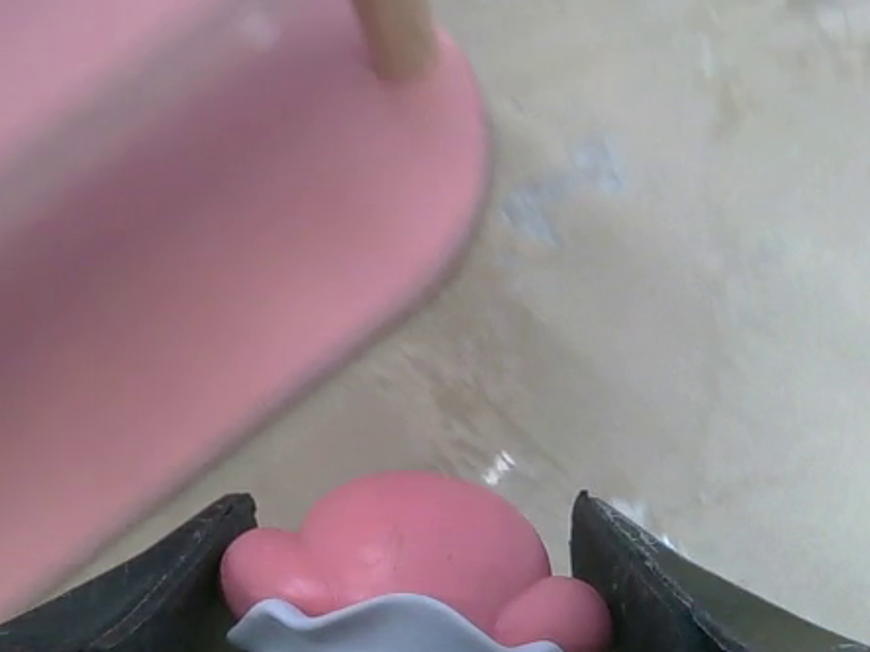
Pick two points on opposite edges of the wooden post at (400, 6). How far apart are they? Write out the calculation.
Physical size: about 2.7 cm
Opposite edges: (359, 15), (428, 0)
Size in pixels = sqrt((428 - 359)^2 + (15 - 0)^2) = 71 px
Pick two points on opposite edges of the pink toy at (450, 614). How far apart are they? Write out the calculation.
Physical size: about 5.8 cm
Opposite edges: (223, 578), (608, 640)
Size in pixels = sqrt((608 - 223)^2 + (640 - 578)^2) = 390 px
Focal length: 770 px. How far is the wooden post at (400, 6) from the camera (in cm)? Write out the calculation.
Depth = focal length * physical size / size in pixels = 770 * 2.7 / 71 = 29.3 cm
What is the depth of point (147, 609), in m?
0.09
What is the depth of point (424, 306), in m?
0.34
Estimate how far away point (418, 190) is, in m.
0.32
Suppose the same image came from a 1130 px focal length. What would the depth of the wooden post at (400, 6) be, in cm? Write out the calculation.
Depth = focal length * physical size / size in pixels = 1130 * 2.7 / 71 = 43.0 cm
